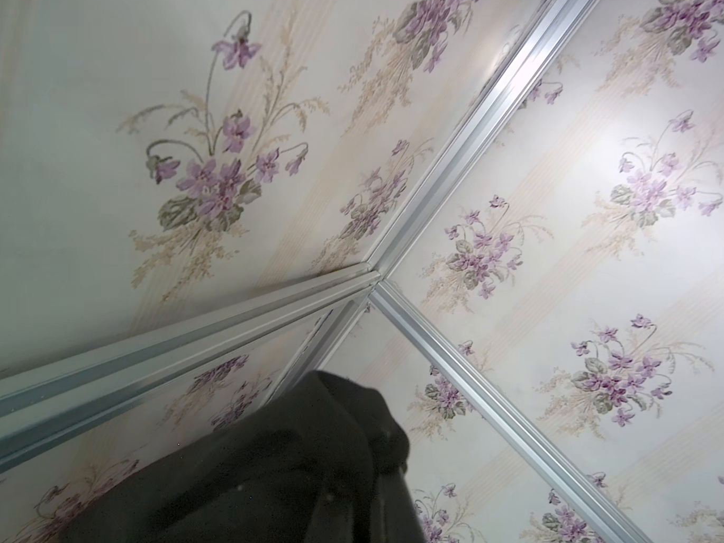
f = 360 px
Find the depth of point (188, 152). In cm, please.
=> 18.7 centimetres
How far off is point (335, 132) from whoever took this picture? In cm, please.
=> 26.7 centimetres
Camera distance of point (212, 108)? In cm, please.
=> 17.9 centimetres
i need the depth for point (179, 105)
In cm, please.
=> 16.5 centimetres
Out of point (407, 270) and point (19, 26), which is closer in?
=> Point (19, 26)
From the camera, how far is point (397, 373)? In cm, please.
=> 62.7 centimetres
